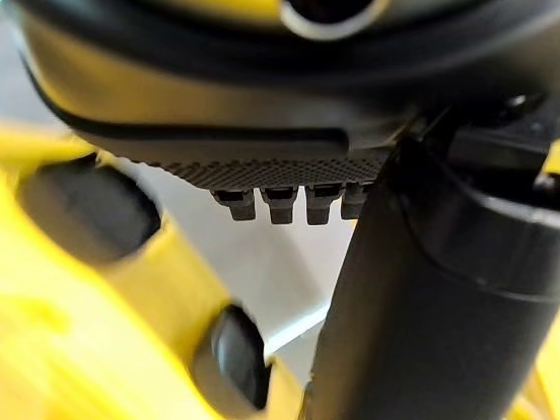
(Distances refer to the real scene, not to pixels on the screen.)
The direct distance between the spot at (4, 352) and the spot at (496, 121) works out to 23 cm.
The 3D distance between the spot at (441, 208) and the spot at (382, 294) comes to 3 cm.
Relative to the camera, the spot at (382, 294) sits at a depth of 8 cm.
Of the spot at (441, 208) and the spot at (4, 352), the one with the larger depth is the spot at (4, 352).
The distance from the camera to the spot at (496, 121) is 6 cm.
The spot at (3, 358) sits 16 cm from the camera.
